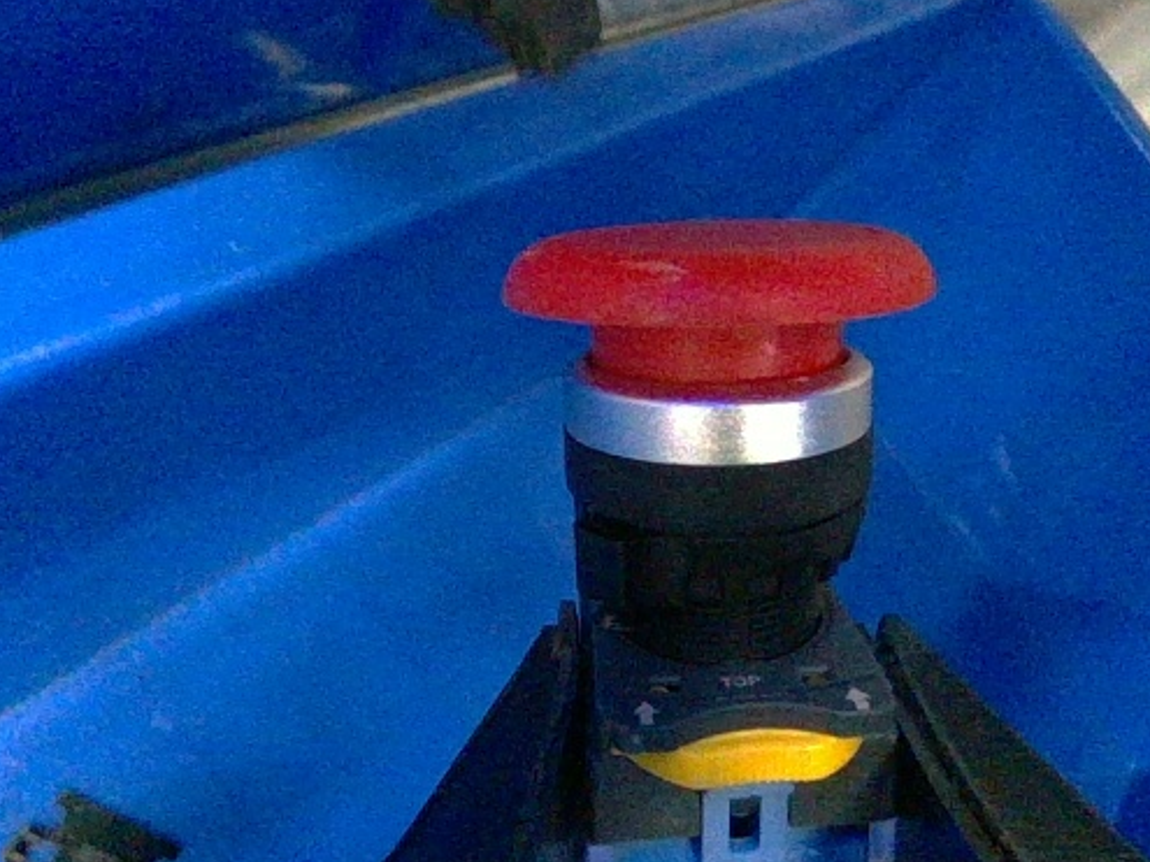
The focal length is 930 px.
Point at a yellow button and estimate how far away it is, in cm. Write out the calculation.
Location: (746, 756)
Endpoints: (640, 766), (858, 750)
Size in the image = √((858 − 640)² + (766 − 750)²) = 219 px
Real size ≈ 1.9 cm
Distance = focal length × real size / size in the image = 930 × 1.9 / 219 = 8.1 cm
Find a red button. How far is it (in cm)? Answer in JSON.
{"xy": [714, 305], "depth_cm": 7.3}
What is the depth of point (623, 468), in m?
0.080
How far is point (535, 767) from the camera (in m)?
0.072
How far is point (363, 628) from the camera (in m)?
0.288
